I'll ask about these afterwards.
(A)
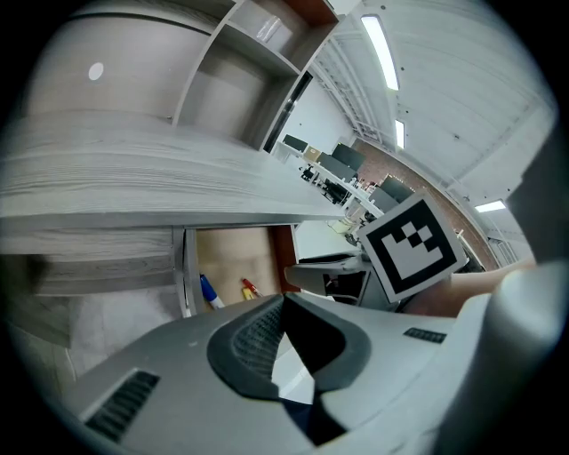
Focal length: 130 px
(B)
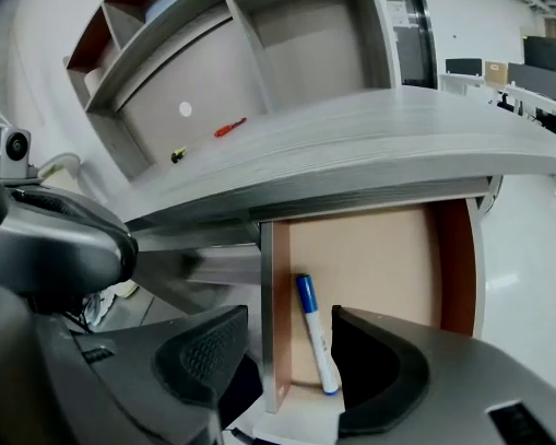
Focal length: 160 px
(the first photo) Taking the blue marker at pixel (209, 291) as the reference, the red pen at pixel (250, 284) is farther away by 6 cm.
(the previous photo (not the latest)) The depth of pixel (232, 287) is 21 cm.
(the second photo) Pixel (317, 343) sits 15 cm from the camera.
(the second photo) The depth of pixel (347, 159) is 6 cm.
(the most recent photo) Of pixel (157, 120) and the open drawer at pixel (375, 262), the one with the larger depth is pixel (157, 120).
